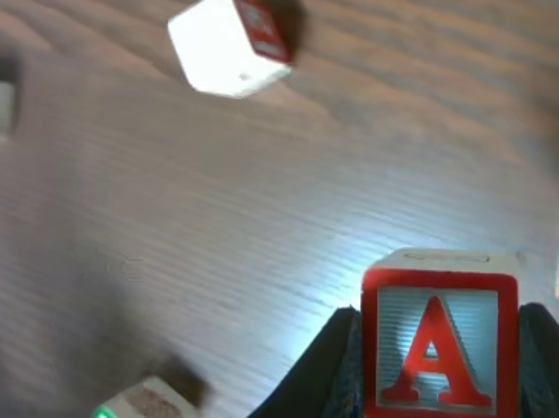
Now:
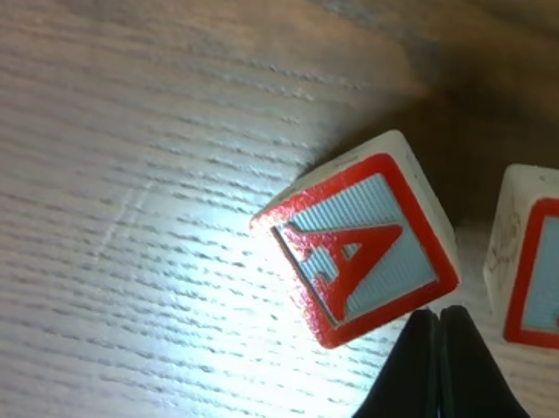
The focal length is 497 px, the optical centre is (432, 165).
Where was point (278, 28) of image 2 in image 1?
[441, 127]
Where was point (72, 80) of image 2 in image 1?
[332, 156]
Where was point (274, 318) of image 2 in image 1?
hidden
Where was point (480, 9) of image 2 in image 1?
[555, 115]
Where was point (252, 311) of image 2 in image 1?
hidden
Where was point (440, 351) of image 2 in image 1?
on the gripper
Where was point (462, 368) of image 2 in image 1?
on the gripper
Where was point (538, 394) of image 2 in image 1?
out of view
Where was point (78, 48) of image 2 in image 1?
[337, 139]
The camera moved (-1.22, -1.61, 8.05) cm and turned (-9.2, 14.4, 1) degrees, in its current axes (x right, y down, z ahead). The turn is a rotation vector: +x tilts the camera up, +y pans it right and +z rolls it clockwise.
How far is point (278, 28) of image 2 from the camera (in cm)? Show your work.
In image 1: (441, 127)
Lens distortion: small
Without the rotation = (441, 127) rotated by (9.2, -14.4, -1) degrees = (311, 43)
Parallax in x = 311 - 278 = 33 px
Pixels from centre = 311 - 432 = -121 px
Depth = (focal length * move right - pixels from centre * move ahead) / parallax = (497 * (-1.22) - (-121) * 8.05) / 33 = (-606.34 - (-974.05)) / 33 = 367.71 / 33 = 11.1 cm
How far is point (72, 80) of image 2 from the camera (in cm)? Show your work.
In image 1: (332, 156)
Lens distortion: small
Without the rotation = (332, 156) rotated by (9.2, -14.4, -1) degrees = (188, 73)
Parallax in x = 188 - 72 = 116 px
Pixels from centre = 188 - 432 = -244 px
Depth = (focal length * move right - pixels from centre * move ahead) / parallax = (497 * (-1.22) - (-244) * 8.05) / 116 = (-606.34 - (-1964.2)) / 116 = 1357.86 / 116 = 11.7 cm
